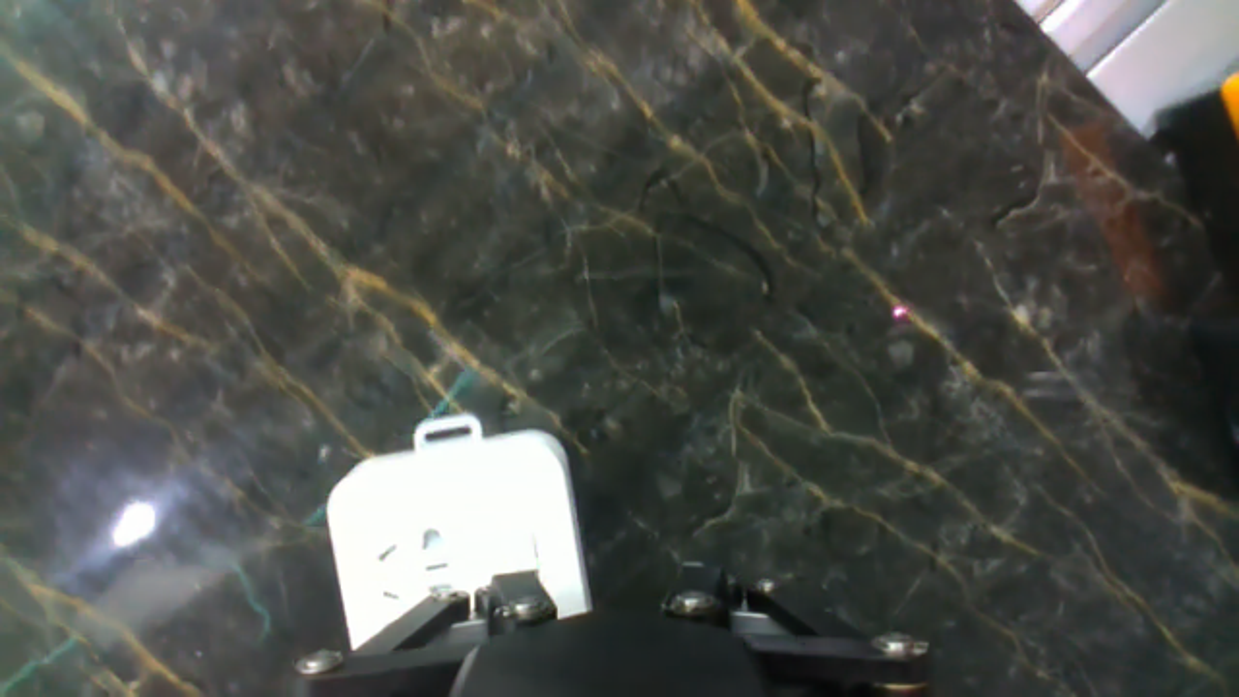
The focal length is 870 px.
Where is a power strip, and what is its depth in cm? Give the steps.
Pixel: (457, 533)
Edges: (333, 548), (573, 504)
Apparent span = √((573 - 333)² + (548 - 504)²) = 244 px
Actual span ≈ 7.2 cm
Depth = focal length × actual span / apparent span = 870 × 7.2 / 244 = 25.7 cm
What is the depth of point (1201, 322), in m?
0.293
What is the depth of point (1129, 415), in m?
0.293
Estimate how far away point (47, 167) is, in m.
0.276
